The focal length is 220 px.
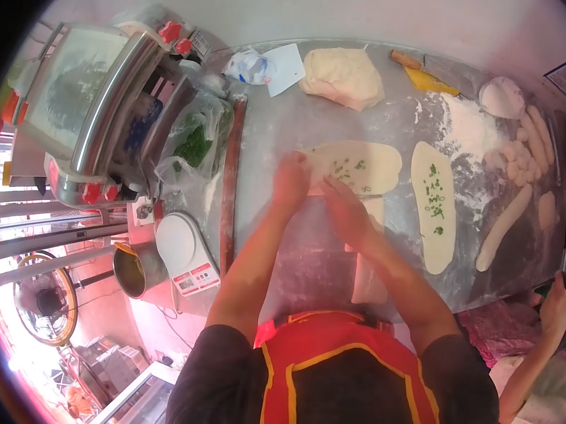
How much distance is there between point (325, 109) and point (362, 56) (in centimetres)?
17.4

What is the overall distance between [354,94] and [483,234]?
0.518 m

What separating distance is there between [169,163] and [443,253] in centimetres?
66.8

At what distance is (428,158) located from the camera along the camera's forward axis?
1.395 feet

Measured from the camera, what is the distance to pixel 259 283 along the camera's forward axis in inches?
13.09

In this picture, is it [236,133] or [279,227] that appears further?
[236,133]

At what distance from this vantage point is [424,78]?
404 millimetres

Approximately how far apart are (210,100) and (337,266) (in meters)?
0.454

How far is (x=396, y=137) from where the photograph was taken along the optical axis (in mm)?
444

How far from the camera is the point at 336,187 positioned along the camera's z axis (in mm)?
396

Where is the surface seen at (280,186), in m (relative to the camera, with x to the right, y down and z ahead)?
(-0.005, -0.046, 0.383)

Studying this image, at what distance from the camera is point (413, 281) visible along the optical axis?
1.004 ft

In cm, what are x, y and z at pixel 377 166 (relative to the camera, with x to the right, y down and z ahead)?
(21.2, -10.5, 45.3)

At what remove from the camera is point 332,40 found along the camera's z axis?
0.454 metres

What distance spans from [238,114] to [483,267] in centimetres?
75.7

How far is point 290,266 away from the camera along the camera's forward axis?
49.5 cm

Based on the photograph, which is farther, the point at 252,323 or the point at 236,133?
the point at 236,133

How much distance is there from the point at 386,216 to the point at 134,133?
62.7 cm

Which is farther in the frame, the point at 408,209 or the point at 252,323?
the point at 408,209

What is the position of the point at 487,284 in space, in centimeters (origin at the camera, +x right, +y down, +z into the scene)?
(60.8, 22.1, 40.6)

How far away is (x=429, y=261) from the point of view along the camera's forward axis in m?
0.436
